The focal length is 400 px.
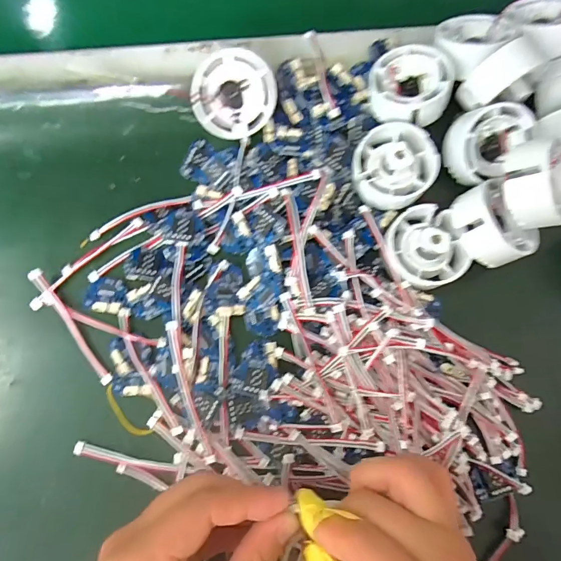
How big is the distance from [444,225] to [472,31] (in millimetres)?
151

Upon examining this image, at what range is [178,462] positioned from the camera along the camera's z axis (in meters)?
0.25

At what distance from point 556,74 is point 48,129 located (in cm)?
36.2

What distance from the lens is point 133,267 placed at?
0.27 m

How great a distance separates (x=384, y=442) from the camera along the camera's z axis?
0.24 metres

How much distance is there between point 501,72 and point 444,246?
127 mm

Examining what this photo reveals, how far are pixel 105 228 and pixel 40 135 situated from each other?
0.299 feet

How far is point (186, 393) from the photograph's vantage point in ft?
0.82

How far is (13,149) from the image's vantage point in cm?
29.7

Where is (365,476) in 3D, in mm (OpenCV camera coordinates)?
(41, 94, 193)

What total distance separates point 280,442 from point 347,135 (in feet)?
0.71

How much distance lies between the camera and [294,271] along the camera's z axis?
0.26m

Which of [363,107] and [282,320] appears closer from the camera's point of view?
[282,320]

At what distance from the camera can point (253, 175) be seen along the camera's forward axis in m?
0.28

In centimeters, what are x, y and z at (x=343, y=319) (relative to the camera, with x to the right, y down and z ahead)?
(3.9, 2.4, 24.7)

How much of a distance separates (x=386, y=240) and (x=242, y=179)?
0.11 metres

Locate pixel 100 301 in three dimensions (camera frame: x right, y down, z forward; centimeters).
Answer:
(-12.1, 1.4, 26.9)

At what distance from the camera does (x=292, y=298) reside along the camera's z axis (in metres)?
0.26

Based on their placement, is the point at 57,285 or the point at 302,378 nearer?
the point at 302,378

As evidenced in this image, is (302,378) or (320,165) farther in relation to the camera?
(320,165)

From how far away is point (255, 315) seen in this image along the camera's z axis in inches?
10.48
